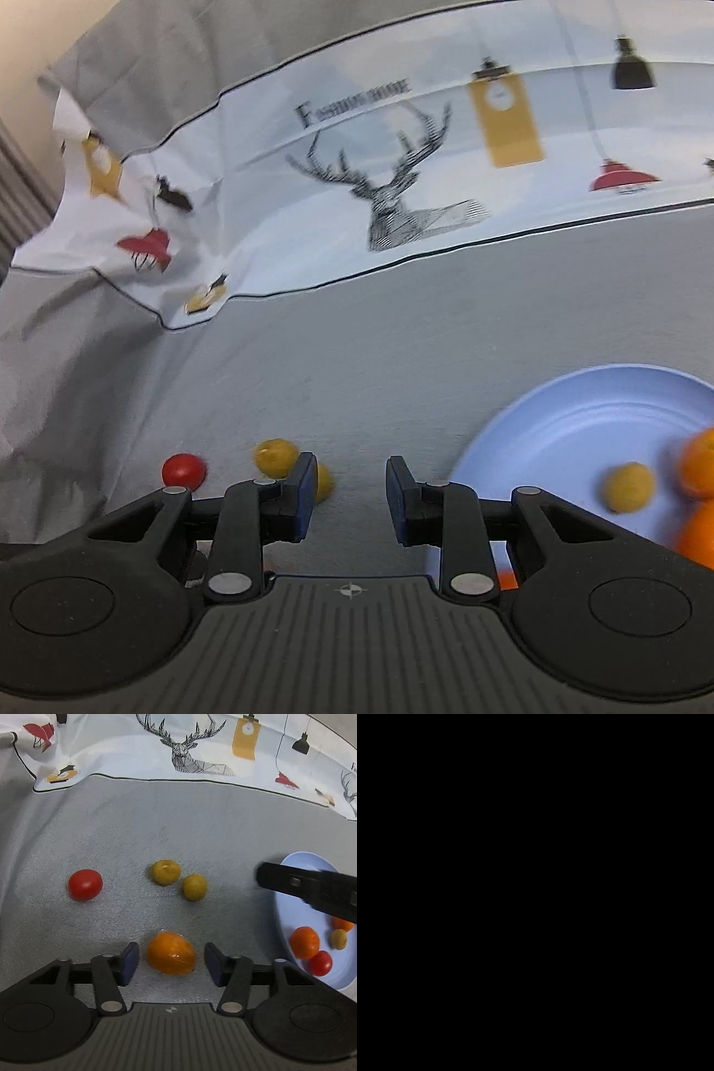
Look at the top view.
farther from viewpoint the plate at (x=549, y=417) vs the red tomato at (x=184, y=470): The red tomato
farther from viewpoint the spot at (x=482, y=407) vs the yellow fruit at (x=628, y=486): The spot at (x=482, y=407)
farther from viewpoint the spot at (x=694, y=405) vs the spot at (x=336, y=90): The spot at (x=336, y=90)
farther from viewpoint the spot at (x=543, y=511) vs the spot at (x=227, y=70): The spot at (x=227, y=70)
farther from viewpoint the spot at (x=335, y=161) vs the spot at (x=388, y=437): The spot at (x=335, y=161)
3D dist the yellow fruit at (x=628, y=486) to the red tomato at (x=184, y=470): 11 inches
